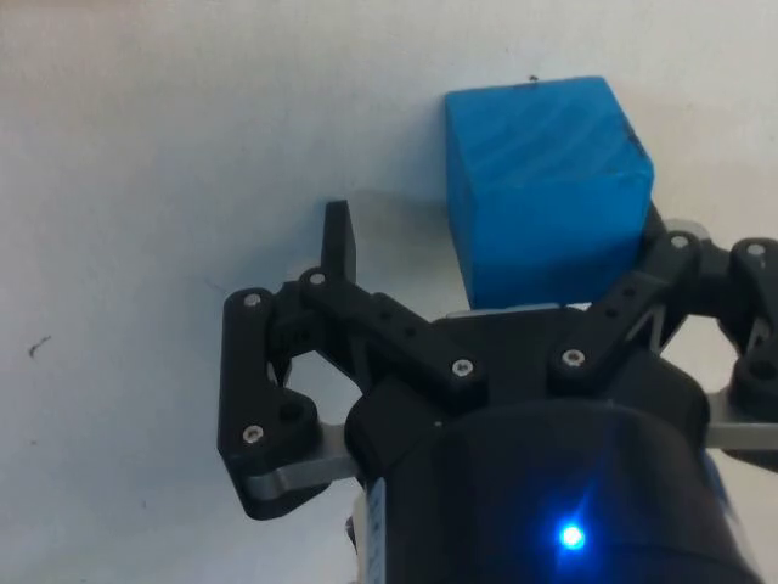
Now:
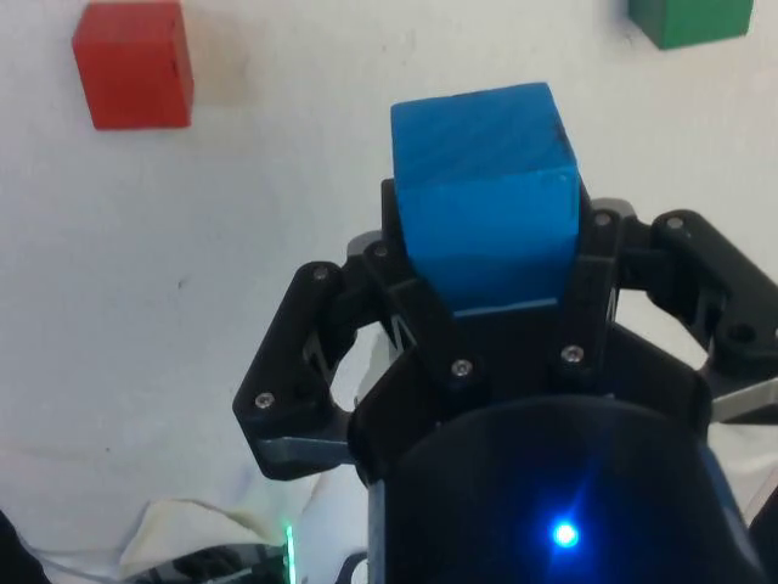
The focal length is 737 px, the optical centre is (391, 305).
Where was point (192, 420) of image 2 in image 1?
[88, 540]
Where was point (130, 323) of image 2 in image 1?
out of view
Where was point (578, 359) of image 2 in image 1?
moved
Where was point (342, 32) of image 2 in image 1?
out of view
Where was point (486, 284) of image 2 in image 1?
moved
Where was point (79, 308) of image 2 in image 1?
out of view
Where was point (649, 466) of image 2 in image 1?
on the gripper
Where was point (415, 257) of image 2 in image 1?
moved
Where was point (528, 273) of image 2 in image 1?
moved
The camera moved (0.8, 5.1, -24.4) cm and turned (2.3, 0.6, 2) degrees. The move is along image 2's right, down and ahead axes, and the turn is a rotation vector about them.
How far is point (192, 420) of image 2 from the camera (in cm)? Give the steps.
Match in image 1: (88, 540)
Lens distortion: small
With the camera's turn undone = (88, 540) rotated by (-2.3, -0.6, -2) degrees = (84, 585)
Parallax in y = 585 - 420 = 165 px
Pixels from centre = 585 - 305 = 280 px
Depth = (focal length * move down - pixels from centre * move ahead) / parallax = (737 * 5.1 - 280 * (-24.4)) / 165 = (3758.7 - (-6832)) / 165 = 10590.7 / 165 = 64.2 cm
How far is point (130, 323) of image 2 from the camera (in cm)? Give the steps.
Match in image 1: out of view, so can't triangulate
Estimated depth ~ 55.8 cm
